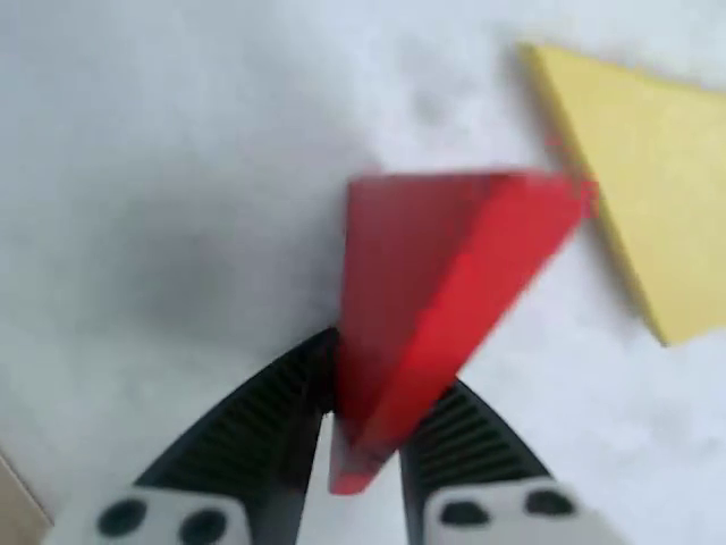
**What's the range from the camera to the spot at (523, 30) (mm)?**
Estimated at 84mm.

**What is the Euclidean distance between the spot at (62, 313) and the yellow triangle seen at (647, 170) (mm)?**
I get 127mm.

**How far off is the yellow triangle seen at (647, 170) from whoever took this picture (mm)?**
Somewhere near 91mm.

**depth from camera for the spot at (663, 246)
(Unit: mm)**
Depth: 96mm.

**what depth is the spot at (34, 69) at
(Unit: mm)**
The spot at (34, 69) sits about 94mm away.

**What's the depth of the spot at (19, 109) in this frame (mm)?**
It's roughly 98mm from the lens.

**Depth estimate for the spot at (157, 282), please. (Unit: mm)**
It's 114mm away.

